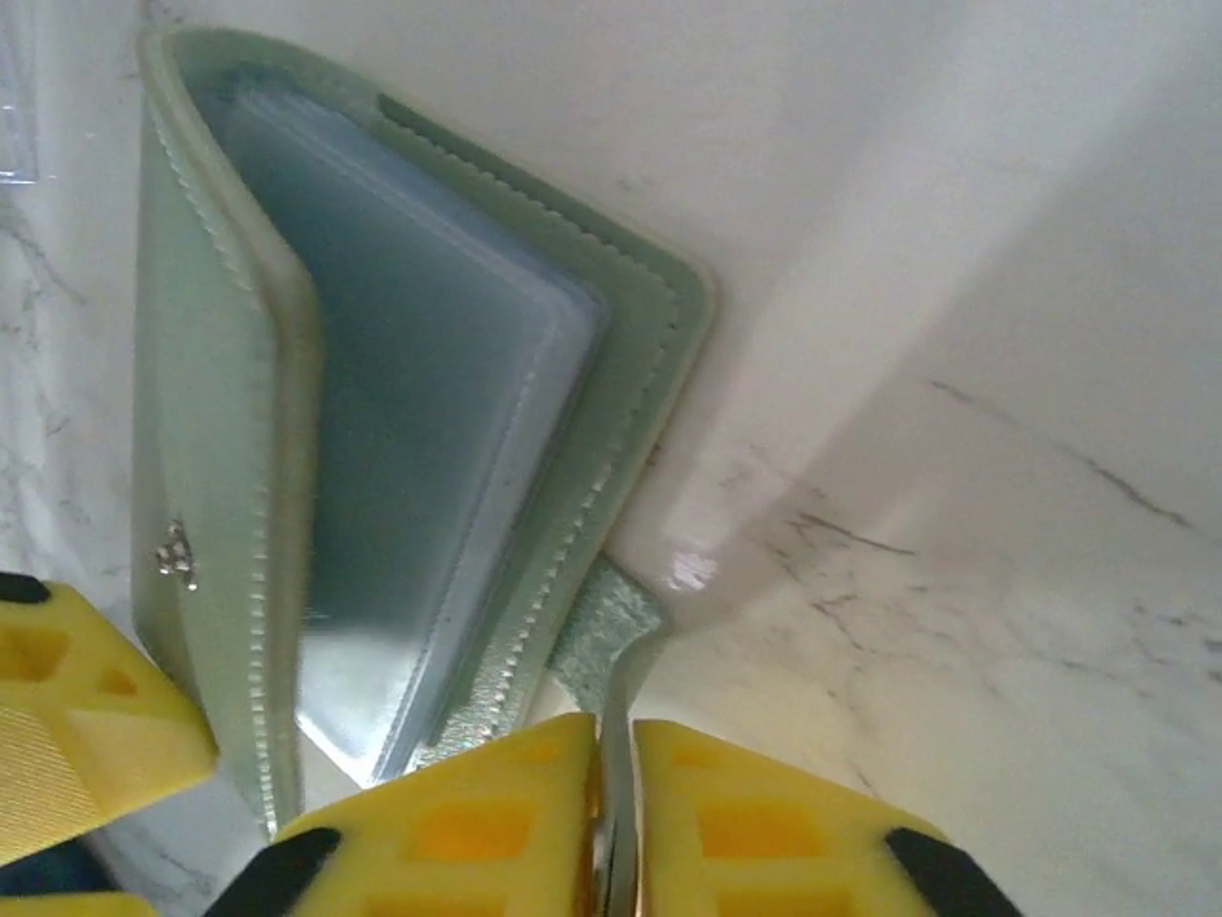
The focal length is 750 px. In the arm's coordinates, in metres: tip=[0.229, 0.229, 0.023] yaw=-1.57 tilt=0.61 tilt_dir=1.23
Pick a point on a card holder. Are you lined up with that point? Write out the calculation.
Card holder: pixel (413, 362)
Going straight down, the gripper lands at: (666, 709)
Gap right in the picture ≈ -0.030 m
Gap up in the picture ≈ 0.047 m
Picture right, in the arm's axes = (cos(yaw), sin(yaw)) = (cos(-1.57), sin(-1.57)) = (0.001, -1.000)
Picture up, in the arm's axes = (-sin(yaw), cos(yaw)) = (1.000, 0.001)
Move = gap right * picture right + gap up * picture up = -0.030 * (0.001, -1.000) + 0.047 * (1.000, 0.001) = (0.047, 0.030) m
Target = tip + move = (0.229, 0.229) + (0.047, 0.030) = (0.276, 0.259) m
Length of the move = sqrt(0.047^2 + 0.030^2) = 0.056 m
Lined up (within 0.02 m)? 0.056 >= 0.02, so no
